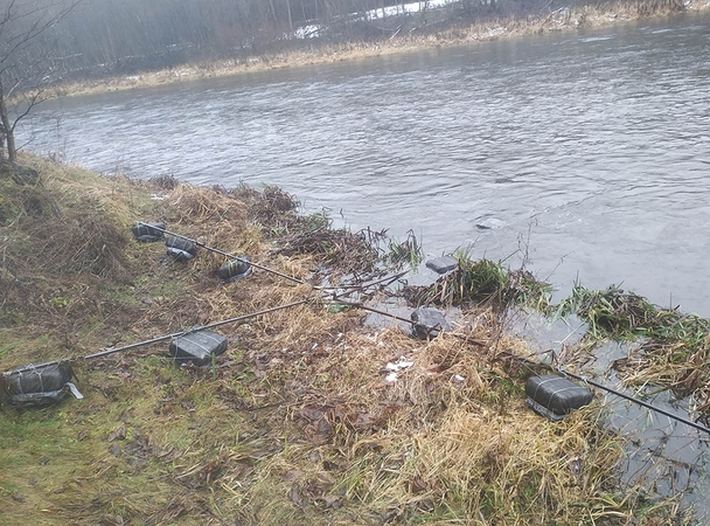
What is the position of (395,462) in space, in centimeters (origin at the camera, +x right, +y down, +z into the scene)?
(23, 116, 320)

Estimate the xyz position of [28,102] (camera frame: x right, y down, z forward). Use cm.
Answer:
(-524, -258, 882)

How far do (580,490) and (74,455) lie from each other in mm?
2941

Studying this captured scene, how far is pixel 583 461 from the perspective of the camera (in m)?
3.19

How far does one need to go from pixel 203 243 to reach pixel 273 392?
341cm

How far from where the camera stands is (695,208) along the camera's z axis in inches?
255

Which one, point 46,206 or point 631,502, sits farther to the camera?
point 46,206

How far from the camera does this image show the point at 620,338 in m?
4.45

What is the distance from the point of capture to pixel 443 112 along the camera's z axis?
13641mm

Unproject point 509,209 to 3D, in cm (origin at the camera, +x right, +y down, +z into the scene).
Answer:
(205, -71, 730)

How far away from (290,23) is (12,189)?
40.2 metres

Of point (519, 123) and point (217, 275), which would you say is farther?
point (519, 123)

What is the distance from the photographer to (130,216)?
7.77 m

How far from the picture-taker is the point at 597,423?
347 centimetres

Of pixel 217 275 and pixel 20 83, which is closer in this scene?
pixel 217 275

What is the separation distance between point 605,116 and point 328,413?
9.70 m

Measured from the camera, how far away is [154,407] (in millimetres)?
3795

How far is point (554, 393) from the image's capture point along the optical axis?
11.5 feet

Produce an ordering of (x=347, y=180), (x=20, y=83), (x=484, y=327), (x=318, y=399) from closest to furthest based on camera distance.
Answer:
(x=318, y=399), (x=484, y=327), (x=20, y=83), (x=347, y=180)

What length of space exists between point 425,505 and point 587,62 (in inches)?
665

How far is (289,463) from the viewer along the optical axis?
323cm

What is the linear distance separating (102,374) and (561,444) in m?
3.25

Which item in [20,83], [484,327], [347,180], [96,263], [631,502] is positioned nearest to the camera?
[631,502]
